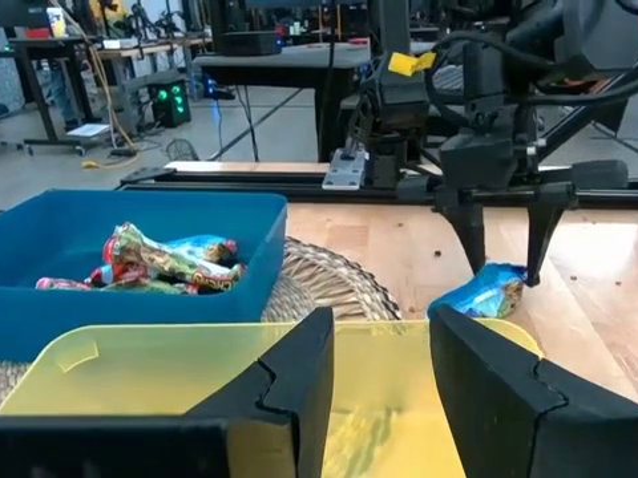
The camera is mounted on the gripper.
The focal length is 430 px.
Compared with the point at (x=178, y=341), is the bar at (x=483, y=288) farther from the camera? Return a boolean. true
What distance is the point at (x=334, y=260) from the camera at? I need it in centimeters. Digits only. 43.7
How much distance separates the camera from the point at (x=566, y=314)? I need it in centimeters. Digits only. 34.7
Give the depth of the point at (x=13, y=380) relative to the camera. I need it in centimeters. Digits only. 30.2
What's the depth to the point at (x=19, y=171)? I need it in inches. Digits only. 134.7
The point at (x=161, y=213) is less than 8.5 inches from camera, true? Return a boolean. false
